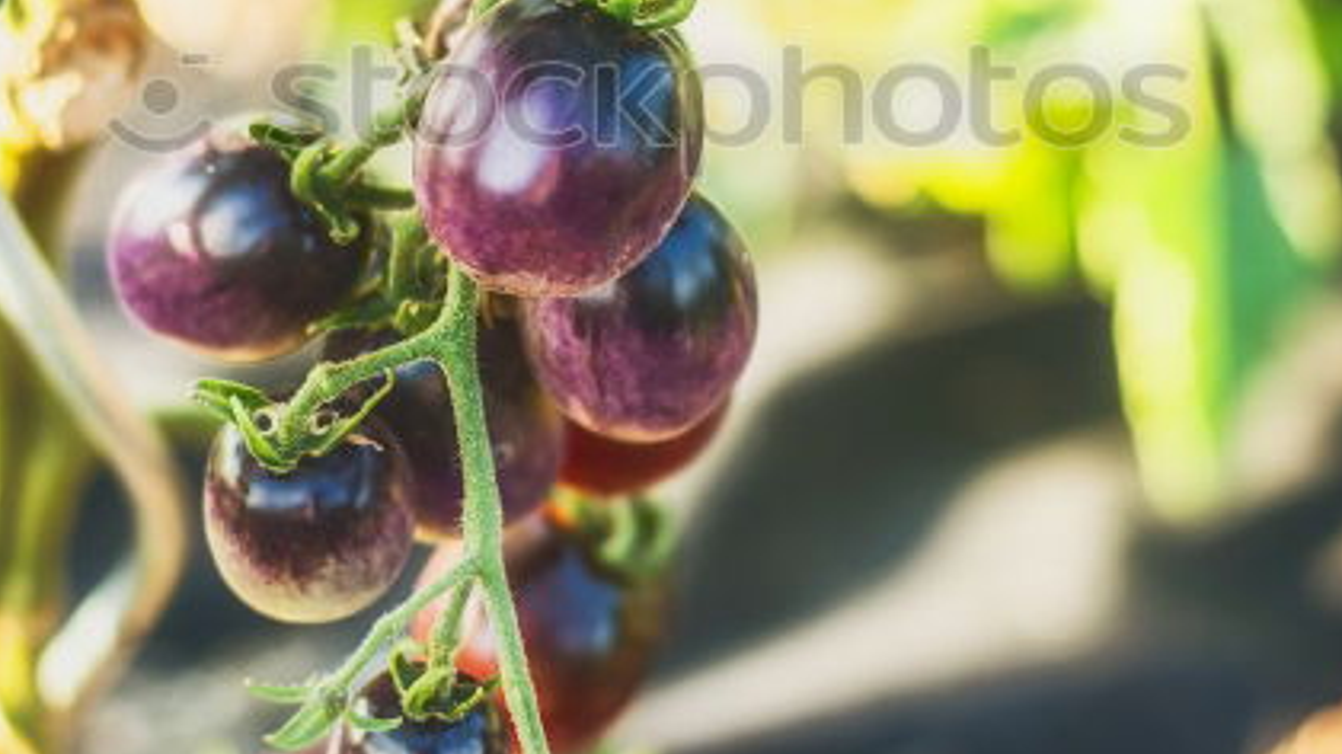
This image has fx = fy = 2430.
In the depth comparison of the ripe purple cherry tomato at [554, 145] and the cluster of dark purple tomato at [557, 372], the closer one is the ripe purple cherry tomato.
The ripe purple cherry tomato at [554, 145] lies at a distance from the cluster of dark purple tomato at [557, 372] of about 1.8 in.
Checking pixel [279, 170] against pixel [602, 177], the one with less depth is pixel [602, 177].
The camera sees pixel [487, 100] at a depth of 9.8 in.
